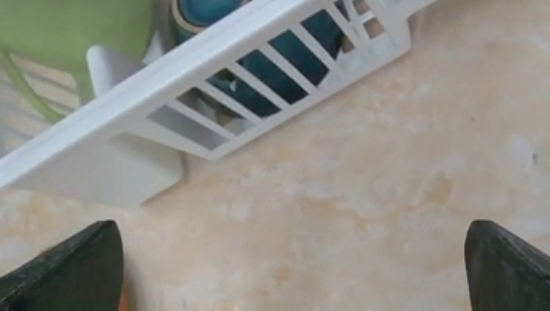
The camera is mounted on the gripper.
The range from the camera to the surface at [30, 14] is 42.6 centimeters.
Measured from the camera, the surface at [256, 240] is 44.2 centimeters away.
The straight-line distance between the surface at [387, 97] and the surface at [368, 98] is 1.3 centimeters.
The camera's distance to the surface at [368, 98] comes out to 43.5 centimeters.
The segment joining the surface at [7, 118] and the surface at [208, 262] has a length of 15.8 centimeters.
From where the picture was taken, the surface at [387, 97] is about 42.9 centimeters away.
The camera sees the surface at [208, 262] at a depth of 45.4 centimeters.
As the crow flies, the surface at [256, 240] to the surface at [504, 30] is 20.5 centimeters.
